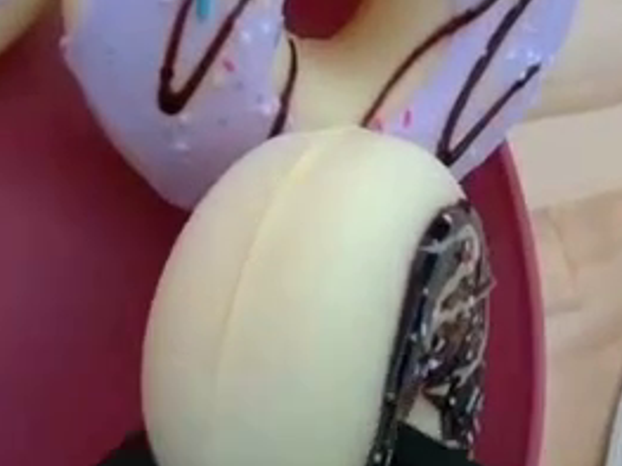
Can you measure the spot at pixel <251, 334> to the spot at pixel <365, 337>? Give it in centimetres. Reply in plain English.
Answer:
Measured point to point, the spot at pixel <251, 334> and the spot at pixel <365, 337> are 1.1 cm apart.
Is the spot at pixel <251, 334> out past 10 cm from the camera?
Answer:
Nope
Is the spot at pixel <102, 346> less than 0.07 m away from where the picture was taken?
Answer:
Nope
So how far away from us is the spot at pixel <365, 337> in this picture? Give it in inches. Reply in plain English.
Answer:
The spot at pixel <365, 337> appears at a camera distance of 3.0 in.
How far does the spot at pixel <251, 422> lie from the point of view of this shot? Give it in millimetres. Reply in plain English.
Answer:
The depth of the spot at pixel <251, 422> is 72 mm.
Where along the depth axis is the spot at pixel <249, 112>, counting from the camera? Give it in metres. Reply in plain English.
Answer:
The estimated depth of the spot at pixel <249, 112> from the camera is 0.108 m.
